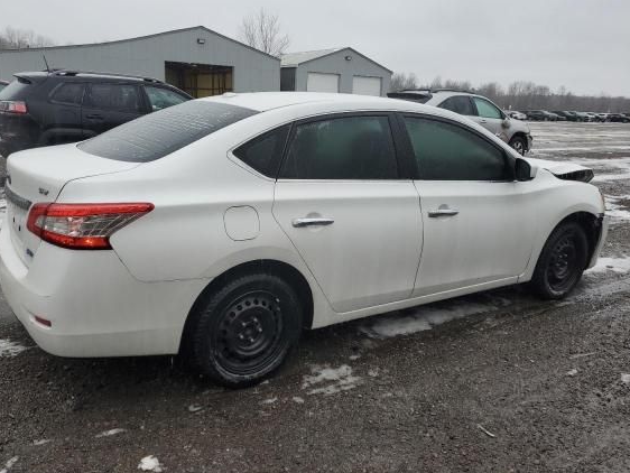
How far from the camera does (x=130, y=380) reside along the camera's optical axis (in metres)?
3.03

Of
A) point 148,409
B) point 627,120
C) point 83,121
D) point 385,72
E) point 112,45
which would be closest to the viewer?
point 148,409

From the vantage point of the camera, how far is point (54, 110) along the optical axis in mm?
7547

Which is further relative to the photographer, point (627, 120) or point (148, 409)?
point (627, 120)

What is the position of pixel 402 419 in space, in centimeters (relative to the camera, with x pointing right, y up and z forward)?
(46, -97, 283)

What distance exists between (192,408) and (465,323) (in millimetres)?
2212

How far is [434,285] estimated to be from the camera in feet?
12.1

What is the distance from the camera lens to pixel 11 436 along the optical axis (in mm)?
2495

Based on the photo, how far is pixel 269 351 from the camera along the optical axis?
308 centimetres

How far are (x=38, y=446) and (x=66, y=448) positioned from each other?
13 cm

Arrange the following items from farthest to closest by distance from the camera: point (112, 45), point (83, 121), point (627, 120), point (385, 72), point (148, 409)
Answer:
point (627, 120) > point (385, 72) > point (112, 45) > point (83, 121) > point (148, 409)

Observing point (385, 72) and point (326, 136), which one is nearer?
point (326, 136)

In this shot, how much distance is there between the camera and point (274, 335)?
10.1 ft

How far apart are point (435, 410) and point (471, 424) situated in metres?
0.20

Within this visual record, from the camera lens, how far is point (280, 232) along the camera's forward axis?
2853 millimetres

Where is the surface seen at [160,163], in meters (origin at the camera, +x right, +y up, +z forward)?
(-0.79, 0.38, 2.69)

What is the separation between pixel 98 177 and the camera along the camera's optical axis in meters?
2.54

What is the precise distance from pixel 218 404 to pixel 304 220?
1.10 meters

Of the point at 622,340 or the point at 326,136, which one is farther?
the point at 622,340

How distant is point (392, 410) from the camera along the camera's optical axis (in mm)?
2904

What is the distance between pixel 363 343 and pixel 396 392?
0.62 meters

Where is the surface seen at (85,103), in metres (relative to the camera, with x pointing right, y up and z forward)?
(-3.45, 2.00, 7.87)

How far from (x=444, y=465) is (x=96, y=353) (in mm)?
1731
